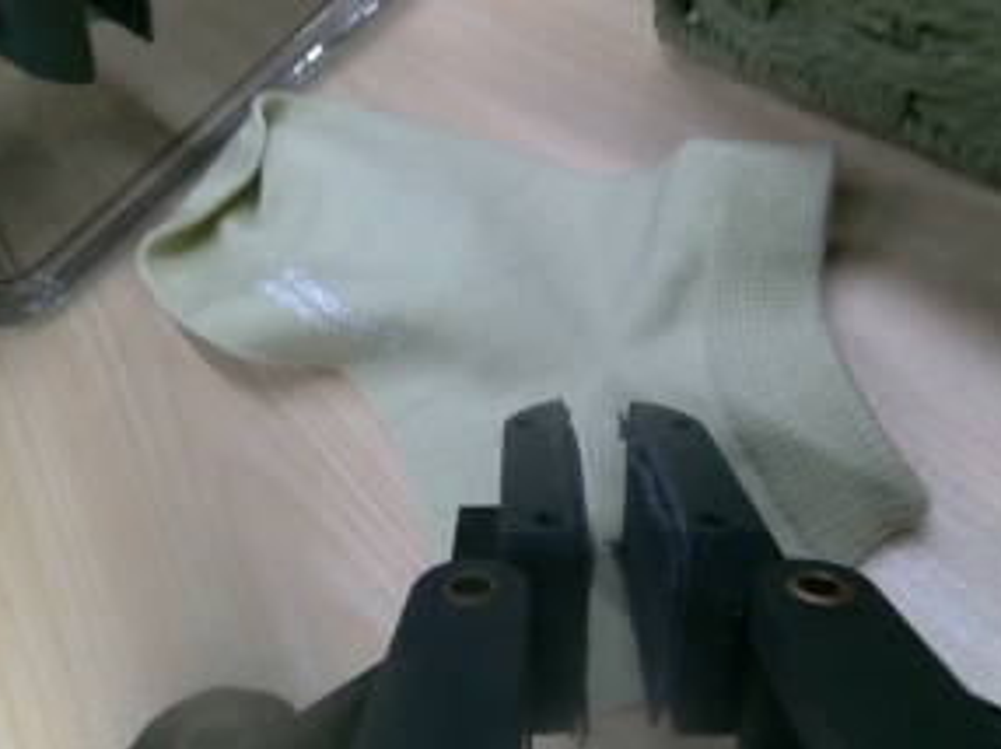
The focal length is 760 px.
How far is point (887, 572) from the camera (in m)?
0.104
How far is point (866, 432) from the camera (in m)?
0.106
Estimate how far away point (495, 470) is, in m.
0.121
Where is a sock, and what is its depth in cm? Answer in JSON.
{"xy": [393, 253], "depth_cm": 16.6}
